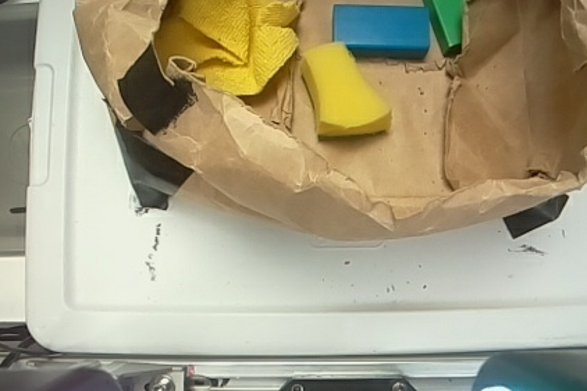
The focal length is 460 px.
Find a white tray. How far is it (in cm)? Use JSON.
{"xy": [187, 280], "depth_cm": 28.4}
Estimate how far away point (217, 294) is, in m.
0.283
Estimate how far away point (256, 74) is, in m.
0.275
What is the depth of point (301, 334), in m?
0.280
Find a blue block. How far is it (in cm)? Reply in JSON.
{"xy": [394, 32], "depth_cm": 28.2}
